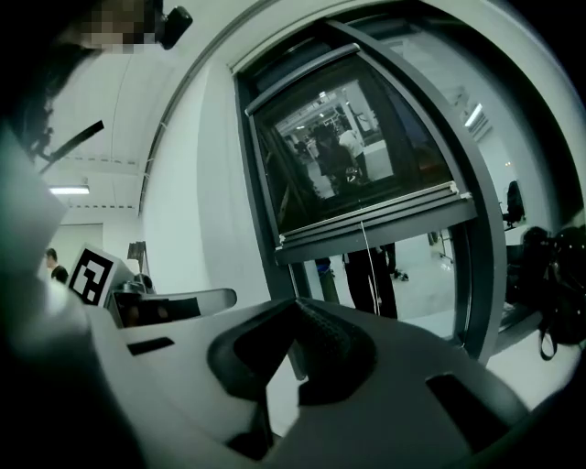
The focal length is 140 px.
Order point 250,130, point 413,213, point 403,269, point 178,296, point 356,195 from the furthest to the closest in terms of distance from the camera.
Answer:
point 403,269 → point 250,130 → point 356,195 → point 413,213 → point 178,296

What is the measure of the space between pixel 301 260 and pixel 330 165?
0.37 m

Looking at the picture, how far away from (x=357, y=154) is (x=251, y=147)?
516 millimetres

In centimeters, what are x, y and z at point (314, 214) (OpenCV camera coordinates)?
(7.5, -6.0, 50.5)

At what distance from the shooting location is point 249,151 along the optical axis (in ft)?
2.02

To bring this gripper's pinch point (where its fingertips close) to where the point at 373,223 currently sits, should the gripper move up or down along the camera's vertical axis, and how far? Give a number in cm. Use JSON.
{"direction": "up", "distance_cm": 7.8}

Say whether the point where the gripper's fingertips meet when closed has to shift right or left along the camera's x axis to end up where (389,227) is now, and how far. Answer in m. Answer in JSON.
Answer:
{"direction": "right", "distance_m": 0.295}

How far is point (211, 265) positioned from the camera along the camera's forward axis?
1.224ft

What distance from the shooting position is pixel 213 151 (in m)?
0.47

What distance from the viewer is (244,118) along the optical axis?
639 mm

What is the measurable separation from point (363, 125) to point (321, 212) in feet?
1.17

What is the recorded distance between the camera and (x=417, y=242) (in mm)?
1799

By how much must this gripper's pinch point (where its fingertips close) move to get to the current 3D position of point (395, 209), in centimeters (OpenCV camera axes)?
(30.6, -11.8, 24.9)

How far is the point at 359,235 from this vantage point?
0.42m

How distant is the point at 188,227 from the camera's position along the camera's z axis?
40.6 cm

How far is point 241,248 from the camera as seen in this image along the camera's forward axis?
1.599 feet

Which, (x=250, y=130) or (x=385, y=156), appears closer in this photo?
(x=385, y=156)

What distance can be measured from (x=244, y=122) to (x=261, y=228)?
0.62 m

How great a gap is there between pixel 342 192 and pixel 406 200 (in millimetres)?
205

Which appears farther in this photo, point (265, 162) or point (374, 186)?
point (265, 162)

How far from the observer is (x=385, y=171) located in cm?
37.3

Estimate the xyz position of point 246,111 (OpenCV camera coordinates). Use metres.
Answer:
(-0.272, -0.686, 0.622)

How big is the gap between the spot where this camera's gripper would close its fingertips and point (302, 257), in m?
0.42

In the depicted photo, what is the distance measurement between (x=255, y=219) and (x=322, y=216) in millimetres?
281

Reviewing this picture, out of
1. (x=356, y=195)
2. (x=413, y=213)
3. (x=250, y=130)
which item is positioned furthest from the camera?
(x=250, y=130)

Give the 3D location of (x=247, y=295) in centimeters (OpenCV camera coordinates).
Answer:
(-16.6, 22.9, 45.2)

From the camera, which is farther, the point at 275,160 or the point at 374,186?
the point at 275,160
